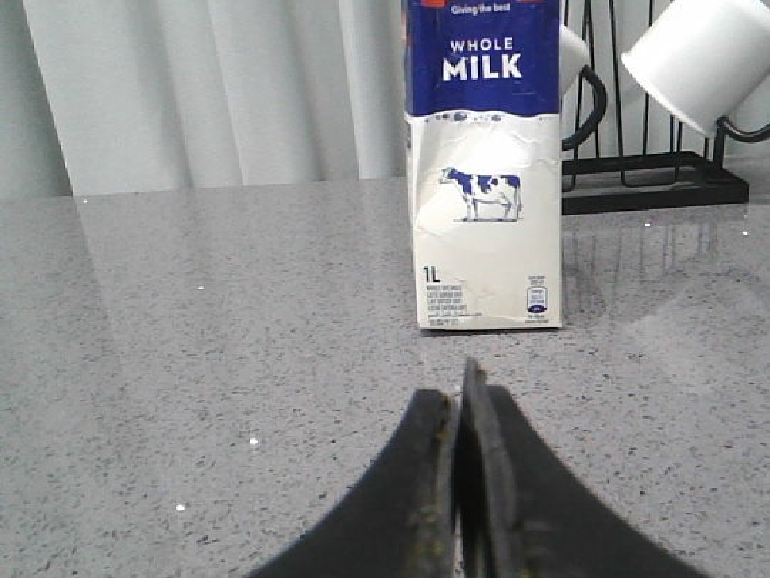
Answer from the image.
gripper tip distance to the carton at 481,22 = 0.241 m
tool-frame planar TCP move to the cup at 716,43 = 0.183 m to the right / 0.053 m up
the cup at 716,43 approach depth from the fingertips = 0.406 m
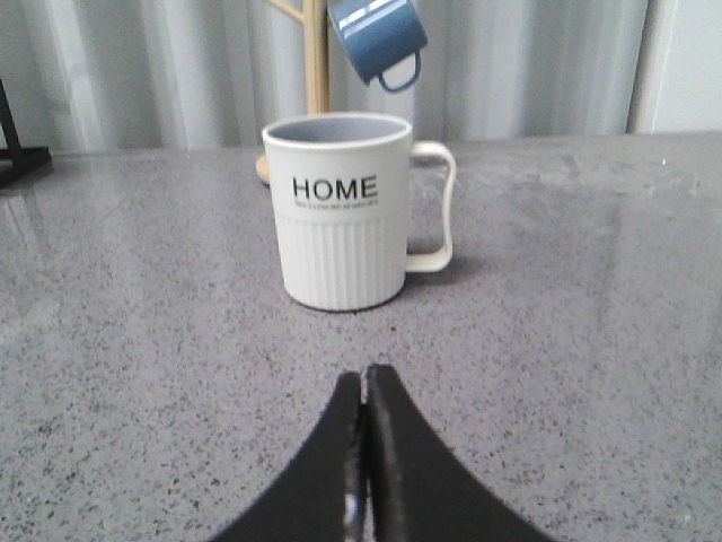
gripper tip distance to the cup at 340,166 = 0.176 m
